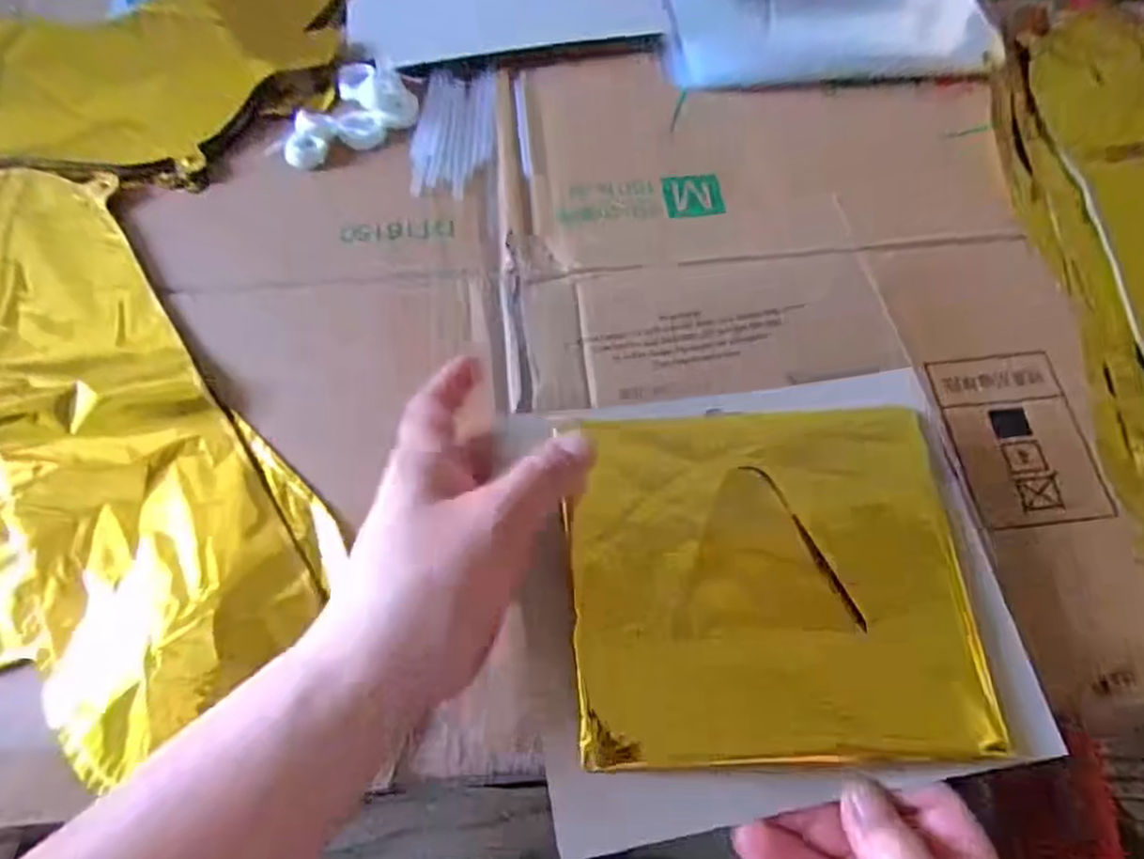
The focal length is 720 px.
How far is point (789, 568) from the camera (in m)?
0.277
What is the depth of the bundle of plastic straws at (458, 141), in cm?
44.1
